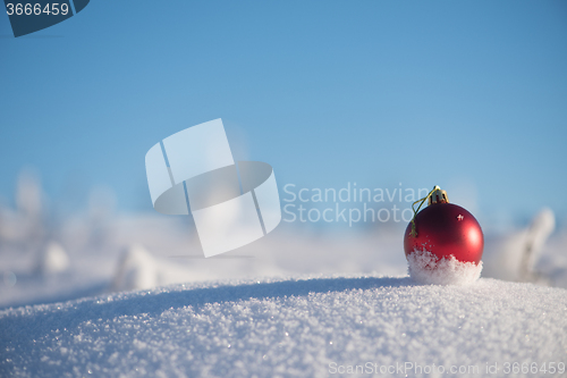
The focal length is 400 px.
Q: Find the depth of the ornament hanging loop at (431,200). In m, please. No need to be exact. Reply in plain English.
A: It's 0.32 m away.
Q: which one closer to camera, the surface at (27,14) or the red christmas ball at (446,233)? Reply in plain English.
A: the red christmas ball at (446,233)
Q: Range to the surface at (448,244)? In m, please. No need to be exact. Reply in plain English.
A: 0.29 m or so.
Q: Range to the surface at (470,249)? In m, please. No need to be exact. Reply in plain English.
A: Maybe 0.30 m.
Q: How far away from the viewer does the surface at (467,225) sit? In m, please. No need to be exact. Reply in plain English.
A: The camera is 0.30 m from the surface at (467,225).
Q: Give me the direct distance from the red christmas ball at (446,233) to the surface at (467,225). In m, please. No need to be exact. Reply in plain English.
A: They're about 0.02 m apart.
